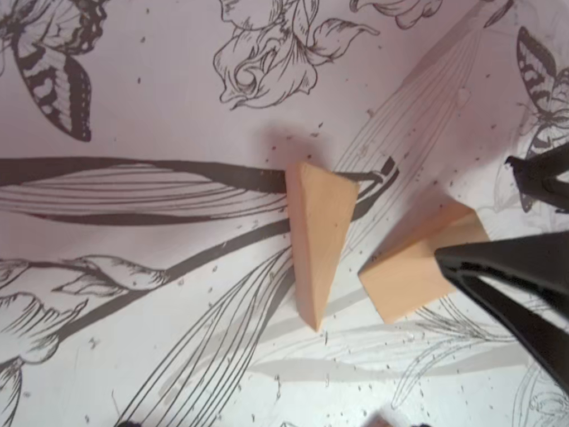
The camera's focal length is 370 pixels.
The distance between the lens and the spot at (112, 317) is 16.1 centimeters.
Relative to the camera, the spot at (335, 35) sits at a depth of 18.8 centimeters.
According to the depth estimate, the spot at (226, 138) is 17.5 centimeters from the camera.
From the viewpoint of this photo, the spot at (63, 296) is 15.7 centimeters away.
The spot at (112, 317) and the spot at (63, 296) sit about 2.1 centimeters from each other.
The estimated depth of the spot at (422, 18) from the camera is 19.8 centimeters.
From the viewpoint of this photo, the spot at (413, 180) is 19.4 centimeters away.
